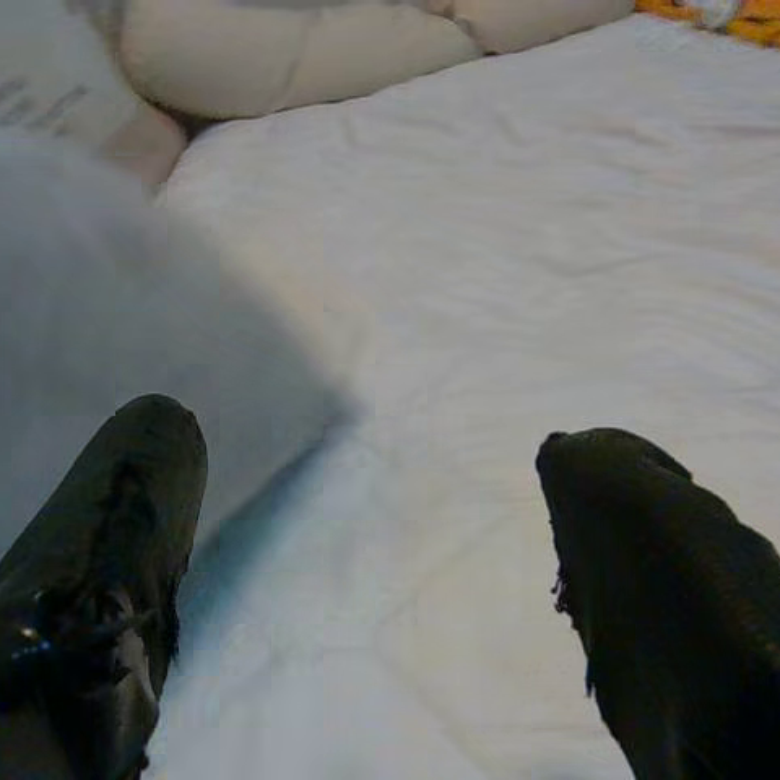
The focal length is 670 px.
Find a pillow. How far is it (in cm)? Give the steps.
Pixel: (199, 57)
Opposite edges: (122, 57), (450, 65)
Size in the image = sqrt((450 - 122)^2 + (65 - 57)^2) = 328 px
Actual size ≈ 44.6 cm
Depth = focal length * actual size / size in the image = 670 * 44.6 / 328 = 91.1 cm
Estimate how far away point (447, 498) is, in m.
0.306
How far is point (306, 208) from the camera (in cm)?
64.2
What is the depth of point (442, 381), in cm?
38.1
